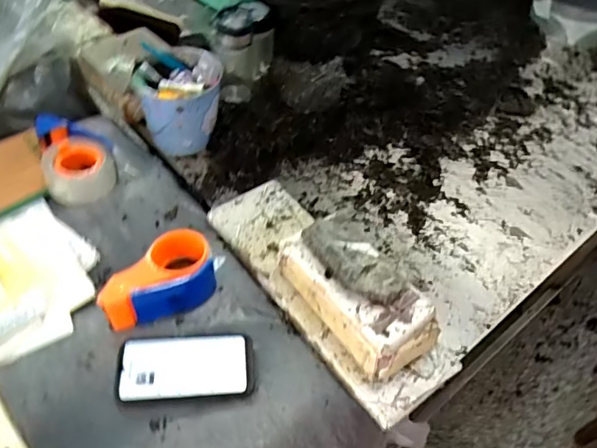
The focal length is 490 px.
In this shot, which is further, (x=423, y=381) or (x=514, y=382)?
(x=514, y=382)

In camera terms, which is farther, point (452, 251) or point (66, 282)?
point (452, 251)

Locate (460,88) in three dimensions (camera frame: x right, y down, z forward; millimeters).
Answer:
(343, -291, 1051)

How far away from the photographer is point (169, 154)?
2.922 feet

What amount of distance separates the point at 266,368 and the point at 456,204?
17.14 inches

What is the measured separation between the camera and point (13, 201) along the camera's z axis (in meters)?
0.769

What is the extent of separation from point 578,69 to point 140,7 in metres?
1.012

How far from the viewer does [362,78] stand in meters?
0.905

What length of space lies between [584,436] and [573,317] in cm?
35.5

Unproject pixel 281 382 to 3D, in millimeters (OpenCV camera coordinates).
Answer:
(-22, 196, 612)

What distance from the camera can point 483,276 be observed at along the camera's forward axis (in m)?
0.748

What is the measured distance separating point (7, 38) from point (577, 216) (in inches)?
39.90

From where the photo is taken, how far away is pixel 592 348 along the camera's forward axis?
1.441 m

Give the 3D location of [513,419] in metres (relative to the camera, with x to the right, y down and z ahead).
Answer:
(0.551, 0.503, 1.313)

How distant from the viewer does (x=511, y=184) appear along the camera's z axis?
34.81 inches

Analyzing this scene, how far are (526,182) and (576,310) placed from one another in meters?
0.846

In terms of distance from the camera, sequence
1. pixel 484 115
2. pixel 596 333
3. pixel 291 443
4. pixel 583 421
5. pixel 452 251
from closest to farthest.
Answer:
pixel 291 443 < pixel 452 251 < pixel 484 115 < pixel 583 421 < pixel 596 333

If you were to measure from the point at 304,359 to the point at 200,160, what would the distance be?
41.0cm

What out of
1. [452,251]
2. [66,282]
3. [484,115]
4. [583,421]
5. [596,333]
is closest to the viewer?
[66,282]

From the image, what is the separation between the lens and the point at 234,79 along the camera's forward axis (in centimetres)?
93.2

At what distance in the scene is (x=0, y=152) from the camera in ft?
2.581

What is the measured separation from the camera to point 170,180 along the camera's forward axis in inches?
31.79

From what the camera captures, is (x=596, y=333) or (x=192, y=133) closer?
(x=192, y=133)
